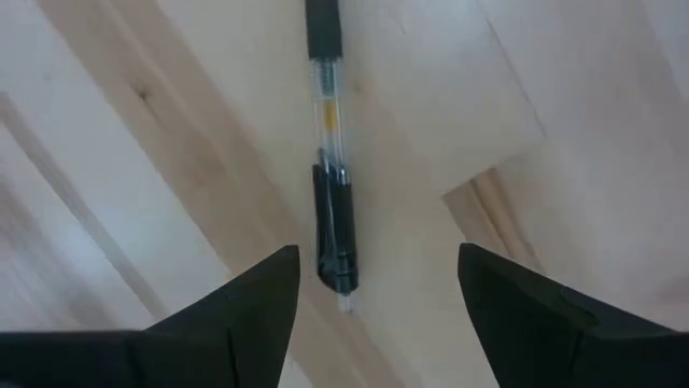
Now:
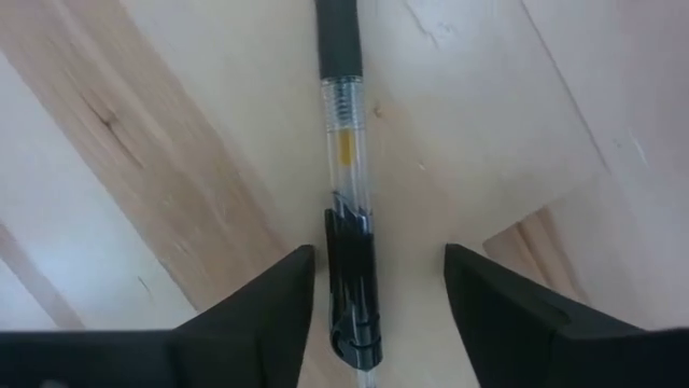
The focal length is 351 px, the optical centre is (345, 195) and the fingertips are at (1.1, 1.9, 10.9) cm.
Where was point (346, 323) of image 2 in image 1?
[329, 256]
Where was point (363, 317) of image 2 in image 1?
[342, 251]
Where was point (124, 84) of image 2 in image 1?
[155, 65]
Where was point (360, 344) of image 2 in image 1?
[339, 273]
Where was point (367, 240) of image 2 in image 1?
[346, 188]
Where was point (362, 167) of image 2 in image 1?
[341, 130]
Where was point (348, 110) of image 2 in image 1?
[330, 84]
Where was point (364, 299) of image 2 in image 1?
[343, 237]
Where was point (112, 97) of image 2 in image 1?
[146, 74]
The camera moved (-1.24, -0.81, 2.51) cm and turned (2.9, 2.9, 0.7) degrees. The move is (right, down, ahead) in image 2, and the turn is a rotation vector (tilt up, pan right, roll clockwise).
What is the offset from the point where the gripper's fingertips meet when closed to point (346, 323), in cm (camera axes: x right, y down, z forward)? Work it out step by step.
In image 1: (329, 256)
Lens distortion: small
Corrected for the turn = (329, 256) rotated by (-2.9, -2.9, -0.7) degrees = (312, 275)
Disparity in y = 275 - 323 = -48 px
Pixels from centre = 275 - 195 = 80 px
Depth = (focal length · move down - pixels from centre · move ahead) / disparity = (351 · (-0.81) - 80 · 2.51) / (-48) = (-284.31 - 200.8) / (-48) = -485.11 / (-48) = 10.1 cm
Right of the camera = (x - centre x) · depth / focal length = (346 - 345) · 10.1 / 351 = 0.0 cm
Down from the camera = (y - centre y) · depth / focal length = (323 - 195) · 10.1 / 351 = 3.7 cm
From the fingertips = (right, down, depth) - fingertips = (0.0, 3.7, 10.1) - (1.1, 1.9, 10.9) = (-1.1, 1.8, -0.8) cm
If I closed now, would that point be between the fingertips? maybe
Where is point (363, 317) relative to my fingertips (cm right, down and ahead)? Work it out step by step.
In image 1: (342, 251)
Lens distortion: small
Corrected for the turn = (342, 251) rotated by (-2.9, -2.9, -0.7) degrees = (325, 270)
Disparity in y = 270 - 317 = -47 px
Pixels from centre = 270 - 195 = 75 px
Depth = (focal length · move down - pixels from centre · move ahead) / disparity = (351 · (-0.81) - 75 · 2.51) / (-47) = (-284.31 - 188.25) / (-47) = -472.56 / (-47) = 10.1 cm
Right of the camera = (x - centre x) · depth / focal length = (363 - 345) · 10.1 / 351 = 0.5 cm
Down from the camera = (y - centre y) · depth / focal length = (317 - 195) · 10.1 / 351 = 3.5 cm
From the fingertips = (right, down, depth) - fingertips = (0.5, 3.5, 10.1) - (1.1, 1.9, 10.9) = (-0.6, 1.6, -0.8) cm
If I closed now, would that point be between the fingertips? maybe
